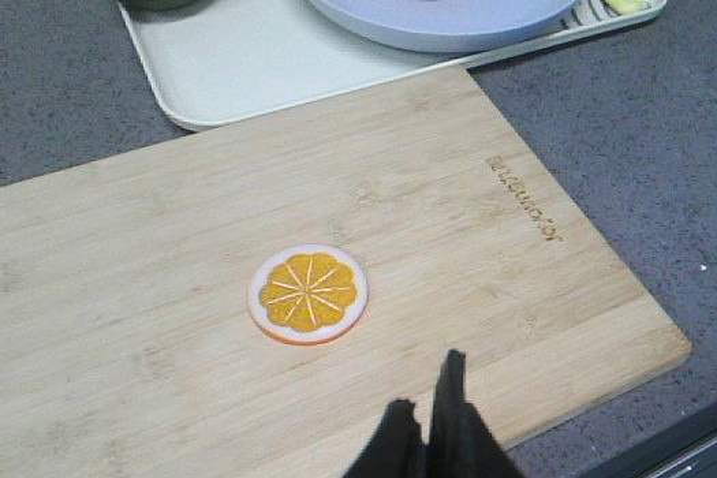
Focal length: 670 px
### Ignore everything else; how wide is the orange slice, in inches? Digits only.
2

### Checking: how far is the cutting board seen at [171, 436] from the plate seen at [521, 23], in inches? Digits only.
13

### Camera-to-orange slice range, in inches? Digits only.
13

